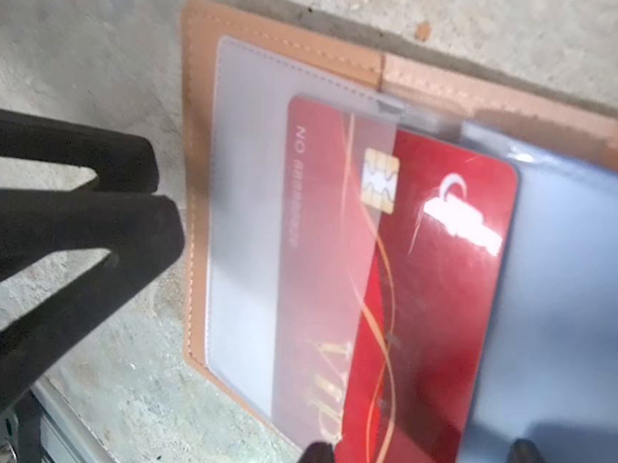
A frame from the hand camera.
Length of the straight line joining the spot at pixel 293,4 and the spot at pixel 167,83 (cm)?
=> Around 5.4 centimeters.
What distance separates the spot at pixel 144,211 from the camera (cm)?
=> Around 11.7 centimeters.
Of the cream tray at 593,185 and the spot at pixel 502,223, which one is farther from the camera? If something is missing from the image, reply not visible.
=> not visible
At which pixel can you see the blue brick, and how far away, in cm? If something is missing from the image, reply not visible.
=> not visible
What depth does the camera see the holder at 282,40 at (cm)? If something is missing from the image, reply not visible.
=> Around 11.2 centimeters.
